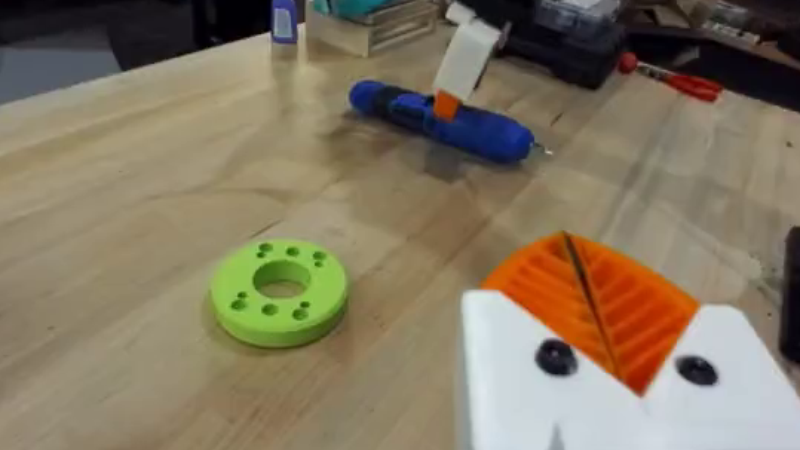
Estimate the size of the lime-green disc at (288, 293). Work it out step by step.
Physical size ≈ 8.5 cm
Edges: (211, 293), (346, 293)
Apparent size = 346 − 211 = 135 px
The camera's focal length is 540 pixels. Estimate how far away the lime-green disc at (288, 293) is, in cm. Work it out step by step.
Depth = focal length × physical size / apparent size = 540 × 8.5 / 135 = 34.0 cm
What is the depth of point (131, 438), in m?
0.283
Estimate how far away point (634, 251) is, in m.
0.483
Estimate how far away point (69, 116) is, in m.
0.524
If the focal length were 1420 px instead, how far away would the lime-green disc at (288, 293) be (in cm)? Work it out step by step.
Depth = focal length × physical size / apparent size = 1420 × 8.5 / 135 = 89.4 cm
